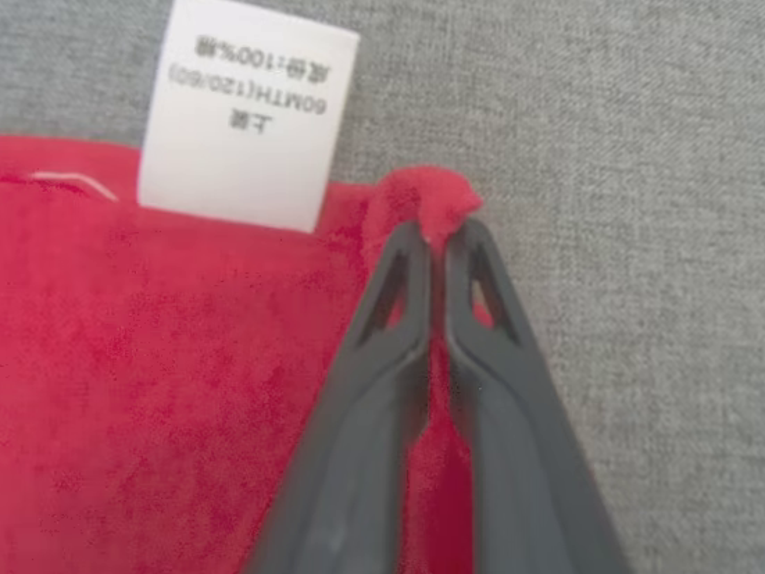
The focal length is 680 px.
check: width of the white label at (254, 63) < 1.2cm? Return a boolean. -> false
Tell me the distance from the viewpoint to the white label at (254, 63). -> about 91mm
